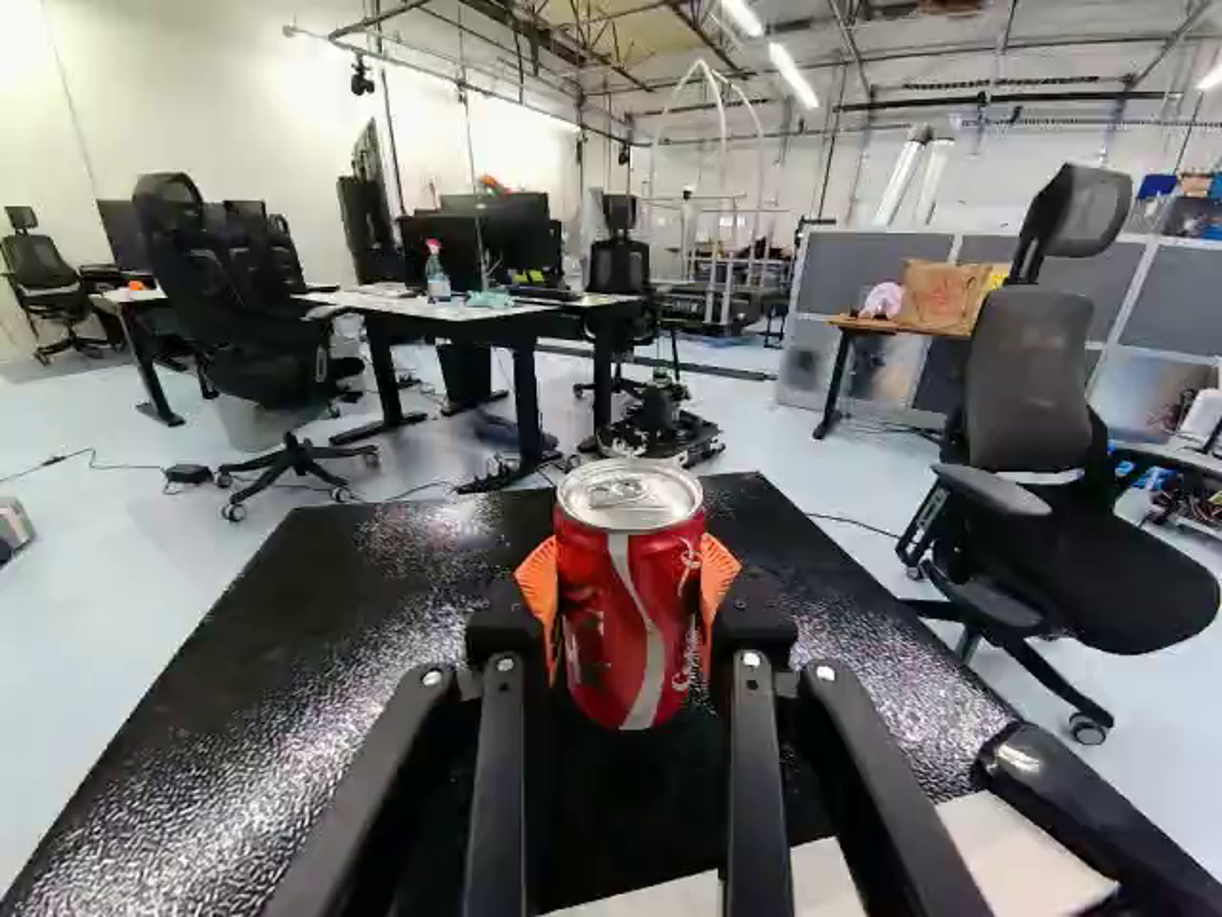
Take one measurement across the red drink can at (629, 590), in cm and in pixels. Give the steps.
True size ≈ 11.1 cm
Opposite edges: (629, 459), (629, 728)
Size in the image = 728 - 459 = 269 px
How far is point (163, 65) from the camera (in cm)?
369.4
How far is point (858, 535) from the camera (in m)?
1.894
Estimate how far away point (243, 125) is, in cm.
424.0
